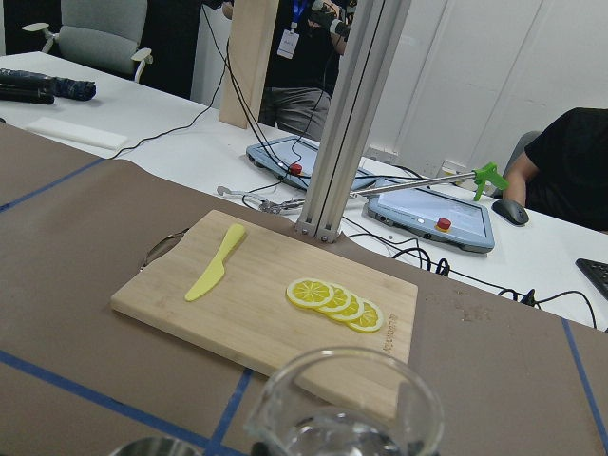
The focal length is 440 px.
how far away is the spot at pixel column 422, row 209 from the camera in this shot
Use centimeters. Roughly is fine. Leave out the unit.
106

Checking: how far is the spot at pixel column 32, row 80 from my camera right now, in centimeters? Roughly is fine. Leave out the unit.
113

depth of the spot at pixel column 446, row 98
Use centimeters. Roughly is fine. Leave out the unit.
237

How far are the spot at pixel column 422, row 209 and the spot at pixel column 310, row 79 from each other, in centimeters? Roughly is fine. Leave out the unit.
77

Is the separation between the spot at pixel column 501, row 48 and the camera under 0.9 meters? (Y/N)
N

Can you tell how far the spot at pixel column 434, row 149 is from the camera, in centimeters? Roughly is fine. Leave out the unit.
252

